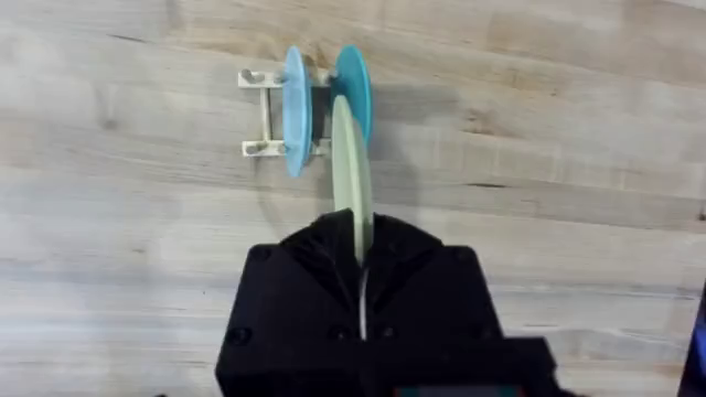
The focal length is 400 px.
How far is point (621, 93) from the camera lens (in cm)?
48.4

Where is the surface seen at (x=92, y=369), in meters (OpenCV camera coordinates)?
(-0.283, 0.189, 0.429)

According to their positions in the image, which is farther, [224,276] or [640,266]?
[640,266]

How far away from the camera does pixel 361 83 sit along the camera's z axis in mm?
327

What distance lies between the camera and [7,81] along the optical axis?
376 mm

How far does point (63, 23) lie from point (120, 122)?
0.101 m

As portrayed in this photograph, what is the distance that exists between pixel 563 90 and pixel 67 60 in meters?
0.522

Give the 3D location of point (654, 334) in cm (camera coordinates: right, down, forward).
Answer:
(40.5, 19.4, 55.0)

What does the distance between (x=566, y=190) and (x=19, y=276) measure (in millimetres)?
606

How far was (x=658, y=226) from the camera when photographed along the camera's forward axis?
1.717 ft

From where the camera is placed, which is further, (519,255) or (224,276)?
(519,255)

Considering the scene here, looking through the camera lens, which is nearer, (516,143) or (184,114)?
(184,114)

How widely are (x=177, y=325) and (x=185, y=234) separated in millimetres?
103

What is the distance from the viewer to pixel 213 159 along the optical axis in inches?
16.44

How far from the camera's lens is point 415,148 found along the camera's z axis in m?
0.452

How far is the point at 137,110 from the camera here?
0.398 meters

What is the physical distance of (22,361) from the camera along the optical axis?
0.416m

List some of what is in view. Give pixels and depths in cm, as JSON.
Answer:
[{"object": "rack", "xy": [263, 110], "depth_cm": 41.0}]
